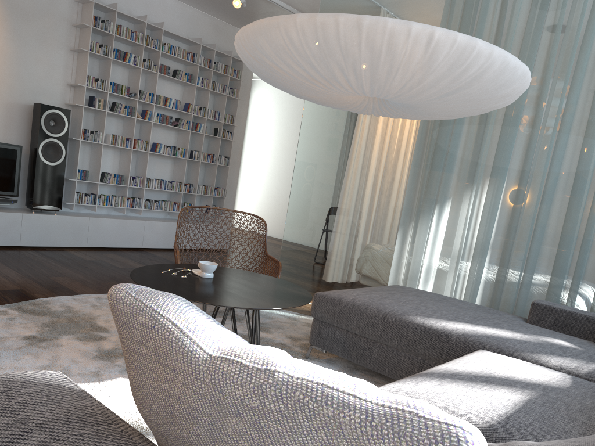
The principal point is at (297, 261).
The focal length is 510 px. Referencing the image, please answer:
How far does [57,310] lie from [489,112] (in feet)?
9.95

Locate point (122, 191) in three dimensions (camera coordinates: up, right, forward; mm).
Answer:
(768, -1908, 5615)

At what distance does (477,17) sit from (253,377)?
12.1 feet

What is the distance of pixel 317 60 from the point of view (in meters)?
2.15

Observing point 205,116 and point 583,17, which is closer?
point 583,17

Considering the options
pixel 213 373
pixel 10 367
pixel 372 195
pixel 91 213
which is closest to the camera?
pixel 213 373

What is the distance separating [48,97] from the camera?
4967mm

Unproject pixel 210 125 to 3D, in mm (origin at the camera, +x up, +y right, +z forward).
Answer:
(1714, -1095, 6477)

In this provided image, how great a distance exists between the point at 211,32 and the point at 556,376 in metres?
5.69

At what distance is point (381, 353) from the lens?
2.64 m

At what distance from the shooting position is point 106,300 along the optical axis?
137 inches

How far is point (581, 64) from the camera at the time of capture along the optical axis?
306 centimetres

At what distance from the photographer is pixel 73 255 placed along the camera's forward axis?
4.83 meters

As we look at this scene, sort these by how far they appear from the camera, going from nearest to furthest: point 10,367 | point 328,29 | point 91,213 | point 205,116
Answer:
point 328,29
point 10,367
point 91,213
point 205,116

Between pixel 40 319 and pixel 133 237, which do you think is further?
pixel 133 237

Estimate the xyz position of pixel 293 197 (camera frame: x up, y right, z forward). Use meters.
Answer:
(0.56, -0.03, 4.53)

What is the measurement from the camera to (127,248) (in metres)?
5.63

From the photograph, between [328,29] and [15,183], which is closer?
[328,29]

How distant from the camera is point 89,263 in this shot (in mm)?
4567

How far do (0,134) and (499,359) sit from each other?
4.70m

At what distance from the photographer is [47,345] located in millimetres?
2540

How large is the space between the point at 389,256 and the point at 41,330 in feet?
7.92

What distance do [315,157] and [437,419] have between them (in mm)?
4127
